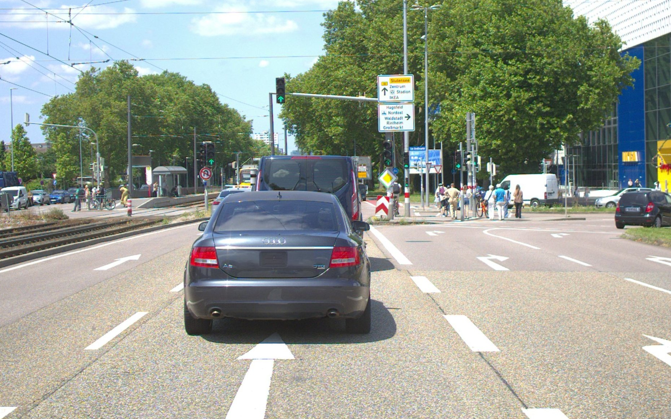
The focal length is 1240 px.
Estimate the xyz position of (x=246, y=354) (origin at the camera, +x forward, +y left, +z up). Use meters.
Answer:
(11.05, 0.79, -1.28)

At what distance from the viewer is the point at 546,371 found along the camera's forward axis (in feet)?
33.1

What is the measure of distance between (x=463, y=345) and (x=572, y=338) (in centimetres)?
124

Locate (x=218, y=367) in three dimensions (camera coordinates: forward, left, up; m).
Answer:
(10.27, 0.97, -1.30)

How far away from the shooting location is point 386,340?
11.9 metres

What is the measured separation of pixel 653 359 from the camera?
35.4 feet

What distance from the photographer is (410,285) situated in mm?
18422

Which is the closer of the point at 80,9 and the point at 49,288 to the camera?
the point at 49,288

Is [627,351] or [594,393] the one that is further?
[627,351]

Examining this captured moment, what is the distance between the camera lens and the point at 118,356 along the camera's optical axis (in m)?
10.8

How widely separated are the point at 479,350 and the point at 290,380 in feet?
7.96

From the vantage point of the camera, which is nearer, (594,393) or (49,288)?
(594,393)

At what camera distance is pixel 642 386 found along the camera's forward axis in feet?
31.3

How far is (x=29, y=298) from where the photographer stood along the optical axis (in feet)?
53.7

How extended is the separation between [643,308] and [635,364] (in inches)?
190

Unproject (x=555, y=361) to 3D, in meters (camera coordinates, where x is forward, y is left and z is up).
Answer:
(10.74, -1.91, -1.31)

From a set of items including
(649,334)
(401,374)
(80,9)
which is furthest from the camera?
(80,9)

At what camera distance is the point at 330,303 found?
1146 centimetres

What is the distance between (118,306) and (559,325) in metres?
5.40

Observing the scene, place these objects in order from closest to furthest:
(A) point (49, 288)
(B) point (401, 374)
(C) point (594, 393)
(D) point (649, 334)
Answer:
(C) point (594, 393)
(B) point (401, 374)
(D) point (649, 334)
(A) point (49, 288)

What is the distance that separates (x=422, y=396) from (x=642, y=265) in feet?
51.0

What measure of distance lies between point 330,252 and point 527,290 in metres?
6.95

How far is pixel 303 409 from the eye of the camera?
8.45 m
